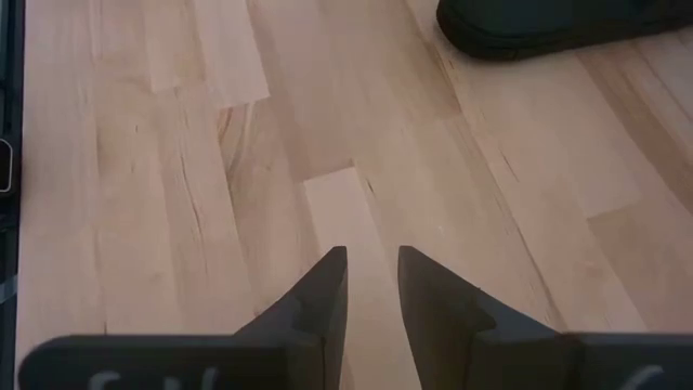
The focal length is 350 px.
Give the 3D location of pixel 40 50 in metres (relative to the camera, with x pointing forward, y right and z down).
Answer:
(0.309, -0.270, -0.130)

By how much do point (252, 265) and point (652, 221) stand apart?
10.61 inches

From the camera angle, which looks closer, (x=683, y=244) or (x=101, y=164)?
(x=683, y=244)

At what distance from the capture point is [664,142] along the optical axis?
25.3 centimetres

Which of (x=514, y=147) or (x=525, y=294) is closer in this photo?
(x=525, y=294)

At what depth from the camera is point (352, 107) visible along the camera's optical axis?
27.4cm

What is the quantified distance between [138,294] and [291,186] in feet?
0.405

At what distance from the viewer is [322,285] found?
0.076 m

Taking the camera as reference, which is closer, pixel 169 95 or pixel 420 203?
pixel 420 203

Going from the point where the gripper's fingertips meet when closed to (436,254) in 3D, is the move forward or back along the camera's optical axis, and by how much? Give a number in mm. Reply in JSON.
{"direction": "forward", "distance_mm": 122}

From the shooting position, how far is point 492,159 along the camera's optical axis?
9.97 inches

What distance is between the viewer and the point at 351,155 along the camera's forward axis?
25.9cm

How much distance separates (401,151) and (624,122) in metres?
0.169

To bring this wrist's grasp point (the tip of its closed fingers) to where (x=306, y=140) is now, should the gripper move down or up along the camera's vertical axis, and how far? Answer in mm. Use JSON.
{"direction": "up", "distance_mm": 61}

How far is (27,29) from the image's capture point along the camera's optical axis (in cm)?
31.8

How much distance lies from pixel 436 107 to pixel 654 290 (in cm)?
18.5

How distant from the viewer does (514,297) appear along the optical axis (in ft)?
0.721

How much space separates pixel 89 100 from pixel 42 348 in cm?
32.5

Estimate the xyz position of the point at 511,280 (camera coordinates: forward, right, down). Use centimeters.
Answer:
(22.3, 10.7, 5.3)

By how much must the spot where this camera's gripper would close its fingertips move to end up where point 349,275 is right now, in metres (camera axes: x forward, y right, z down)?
(0.119, -0.007, 0.033)

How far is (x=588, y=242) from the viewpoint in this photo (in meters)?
0.230

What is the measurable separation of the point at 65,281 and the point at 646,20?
46.1 cm

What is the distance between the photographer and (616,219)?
0.235 meters

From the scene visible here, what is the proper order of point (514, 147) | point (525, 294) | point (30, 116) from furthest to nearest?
point (30, 116), point (514, 147), point (525, 294)

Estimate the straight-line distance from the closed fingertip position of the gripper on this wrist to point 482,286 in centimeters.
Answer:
14.3

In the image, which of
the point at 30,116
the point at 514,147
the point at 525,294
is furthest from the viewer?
the point at 30,116

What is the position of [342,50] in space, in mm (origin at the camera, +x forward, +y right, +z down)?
(294, -1, -123)
